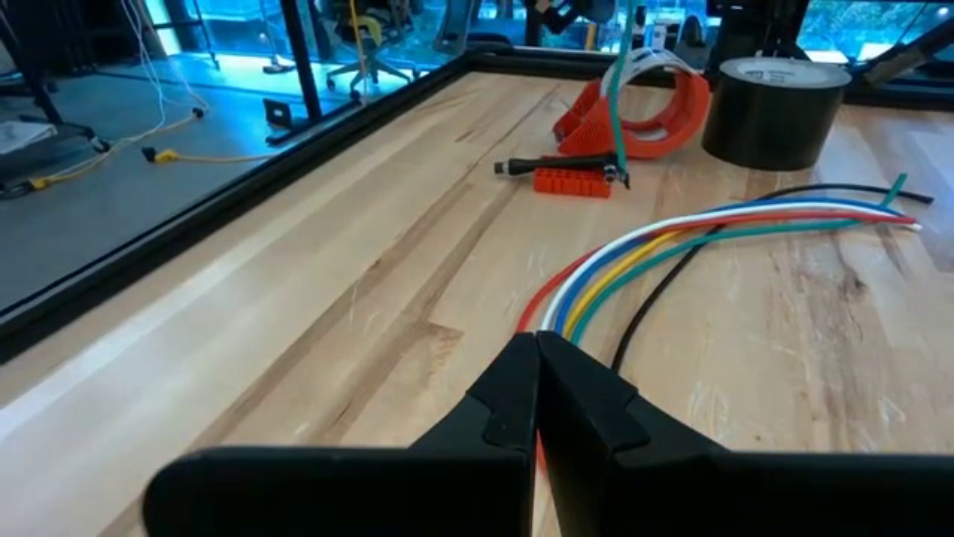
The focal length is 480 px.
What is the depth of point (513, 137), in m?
0.514
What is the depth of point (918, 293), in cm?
29.4
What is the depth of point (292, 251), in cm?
35.4
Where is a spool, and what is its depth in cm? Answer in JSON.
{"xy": [777, 99], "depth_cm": 40.0}
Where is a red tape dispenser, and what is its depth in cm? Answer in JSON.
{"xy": [653, 136], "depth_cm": 45.0}
